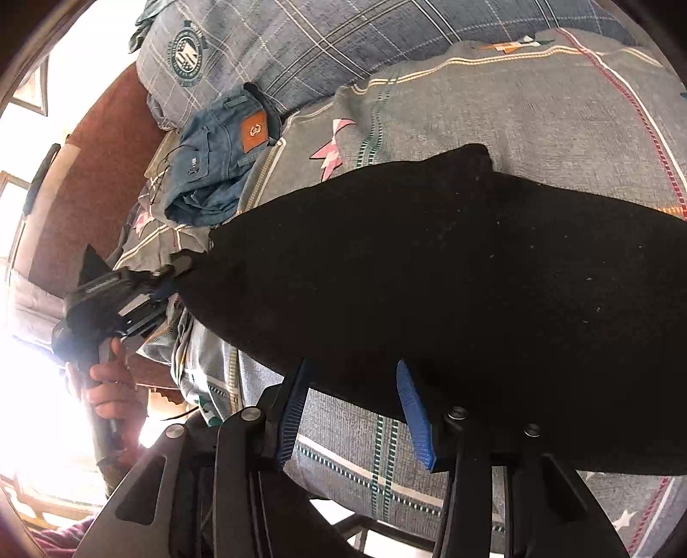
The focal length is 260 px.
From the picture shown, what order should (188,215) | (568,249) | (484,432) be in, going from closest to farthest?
(484,432), (568,249), (188,215)

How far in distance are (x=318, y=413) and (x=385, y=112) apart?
0.262m

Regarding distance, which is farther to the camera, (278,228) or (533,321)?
(278,228)

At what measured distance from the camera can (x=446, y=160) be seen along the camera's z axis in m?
0.132

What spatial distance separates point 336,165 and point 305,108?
9.75 inches

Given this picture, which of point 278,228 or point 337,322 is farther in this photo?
point 278,228

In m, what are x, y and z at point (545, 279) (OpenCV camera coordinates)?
(0.091, -0.007, 0.097)

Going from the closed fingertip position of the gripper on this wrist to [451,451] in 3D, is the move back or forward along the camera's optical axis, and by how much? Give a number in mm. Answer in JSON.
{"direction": "back", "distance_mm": 68}

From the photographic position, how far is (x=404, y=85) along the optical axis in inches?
8.28

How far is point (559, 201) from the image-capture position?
98 mm

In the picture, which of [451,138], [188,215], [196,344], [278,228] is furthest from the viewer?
[188,215]

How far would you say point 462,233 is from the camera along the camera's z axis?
0.123 m

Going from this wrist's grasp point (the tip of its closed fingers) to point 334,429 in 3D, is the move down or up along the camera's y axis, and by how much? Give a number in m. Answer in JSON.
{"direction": "down", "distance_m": 0.051}

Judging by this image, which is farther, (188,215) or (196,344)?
(188,215)

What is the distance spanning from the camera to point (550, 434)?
7.9 cm

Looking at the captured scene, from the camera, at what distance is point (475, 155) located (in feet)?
0.402

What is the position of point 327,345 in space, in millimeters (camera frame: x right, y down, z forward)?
(-13, 30, 152)

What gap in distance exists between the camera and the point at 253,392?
0.216 m

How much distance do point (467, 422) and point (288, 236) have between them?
0.527 ft

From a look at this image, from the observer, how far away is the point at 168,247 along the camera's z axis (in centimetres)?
39.8

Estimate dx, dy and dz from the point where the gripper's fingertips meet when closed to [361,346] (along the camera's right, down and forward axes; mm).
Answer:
(6, -8, 12)

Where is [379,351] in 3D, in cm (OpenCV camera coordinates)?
(1.6, 3.0, 13.5)

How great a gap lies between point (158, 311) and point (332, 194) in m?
0.228

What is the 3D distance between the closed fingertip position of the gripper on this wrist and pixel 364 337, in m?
0.019

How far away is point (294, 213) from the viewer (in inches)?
7.23

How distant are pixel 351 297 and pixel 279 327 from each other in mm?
56

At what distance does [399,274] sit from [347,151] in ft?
0.468
